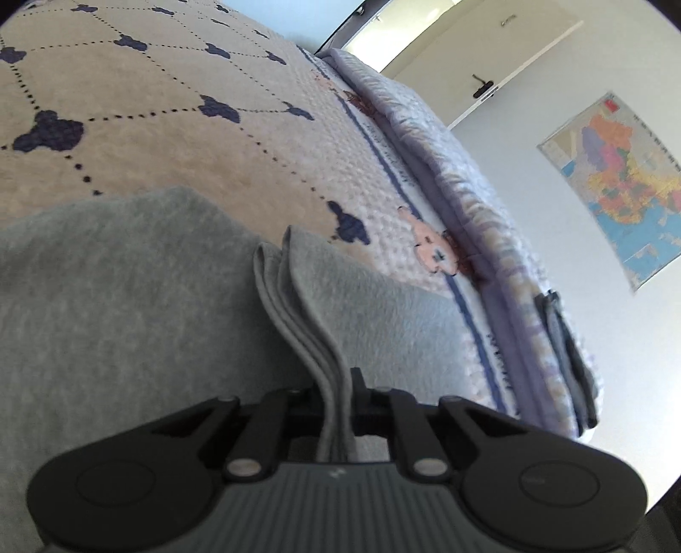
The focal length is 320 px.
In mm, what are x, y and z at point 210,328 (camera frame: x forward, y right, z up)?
(162, -68, -16)

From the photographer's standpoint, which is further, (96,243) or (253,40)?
(253,40)

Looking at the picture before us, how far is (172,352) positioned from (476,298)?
18.20 inches

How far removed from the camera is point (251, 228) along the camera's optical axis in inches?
9.33

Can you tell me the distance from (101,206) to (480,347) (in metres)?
0.439

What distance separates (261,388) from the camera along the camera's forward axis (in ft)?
0.541

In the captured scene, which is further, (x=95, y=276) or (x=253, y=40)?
(x=253, y=40)

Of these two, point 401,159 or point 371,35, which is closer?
point 401,159

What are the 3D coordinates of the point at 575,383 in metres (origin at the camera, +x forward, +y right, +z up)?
(0.384, 0.375, -0.132)

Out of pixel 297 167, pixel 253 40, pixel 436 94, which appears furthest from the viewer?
pixel 436 94

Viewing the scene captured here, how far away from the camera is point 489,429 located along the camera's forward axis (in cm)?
7.7

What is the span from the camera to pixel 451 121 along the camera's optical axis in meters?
1.771

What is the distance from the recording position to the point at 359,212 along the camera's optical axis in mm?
376

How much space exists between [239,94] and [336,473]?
0.475 m

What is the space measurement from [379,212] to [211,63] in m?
0.373

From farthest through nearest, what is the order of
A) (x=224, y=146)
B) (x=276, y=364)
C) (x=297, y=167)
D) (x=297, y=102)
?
(x=297, y=102) → (x=297, y=167) → (x=224, y=146) → (x=276, y=364)

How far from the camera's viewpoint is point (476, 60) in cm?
156.8

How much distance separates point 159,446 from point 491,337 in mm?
475

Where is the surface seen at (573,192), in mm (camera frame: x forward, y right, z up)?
(1335, 1314, 593)

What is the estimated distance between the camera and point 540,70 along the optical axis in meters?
1.346

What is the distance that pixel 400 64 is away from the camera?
81.18 inches

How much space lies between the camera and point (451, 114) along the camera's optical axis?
1767 millimetres

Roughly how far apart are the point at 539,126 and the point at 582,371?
1785 millimetres
